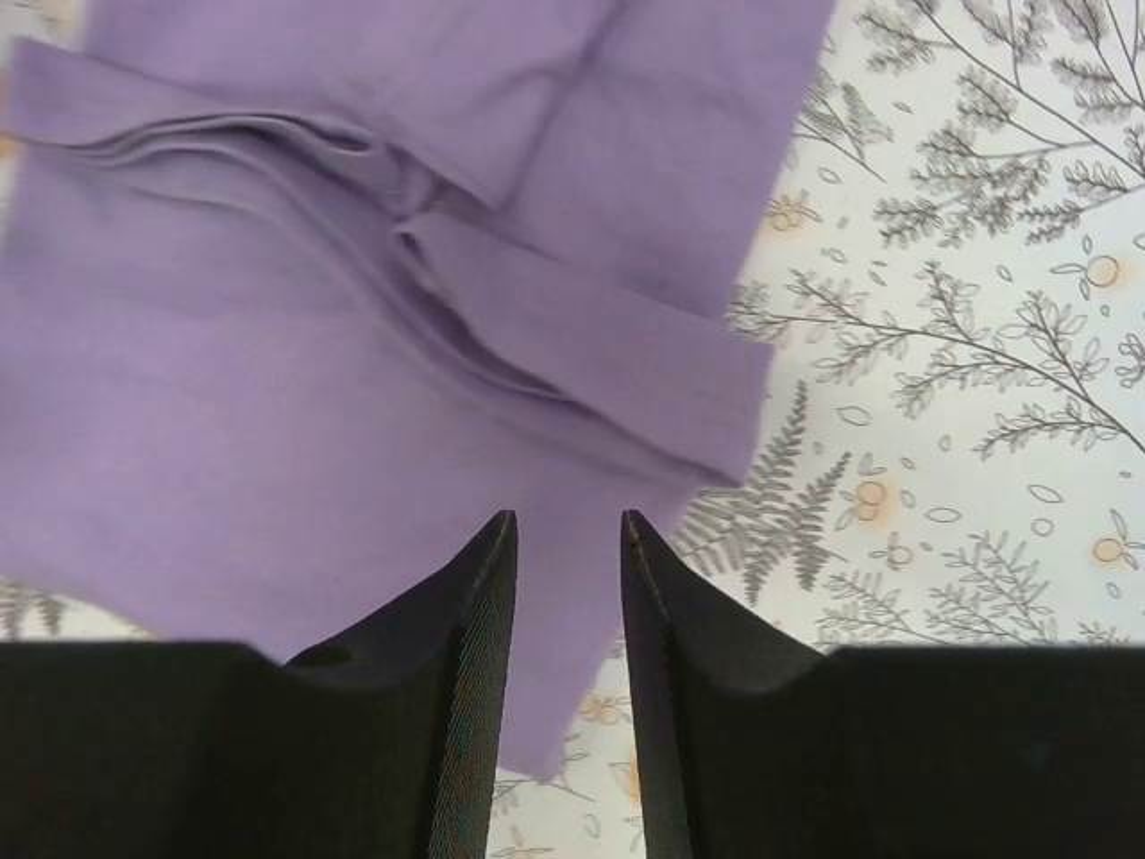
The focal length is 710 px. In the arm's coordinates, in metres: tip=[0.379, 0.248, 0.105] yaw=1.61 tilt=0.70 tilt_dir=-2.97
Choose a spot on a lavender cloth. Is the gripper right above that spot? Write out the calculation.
Lavender cloth: pixel (367, 276)
Going straight down, the gripper lands at: (593, 457)
Offset right in the picture ≈ -0.064 m
Offset up in the picture ≈ 0.055 m
Picture right, in the arm's axes = (cos(yaw), sin(yaw)) = (cos(1.61), sin(1.61)) = (-0.039, 0.999)
Picture up, in the arm's axes = (-sin(yaw), cos(yaw)) = (-0.999, -0.039)
Move = offset right · picture right + offset up · picture up = -0.064 · (-0.039, 0.999) + 0.055 · (-0.999, -0.039) = (-0.052, -0.066) m
Target = tip + move = (0.379, 0.248) + (-0.052, -0.066) = (0.327, 0.182) m
Length of the move = √((-0.052)² + (-0.066)²) = 0.084 m
Lined up (within 0.02 m)? 0.084 ≥ 0.02, so no
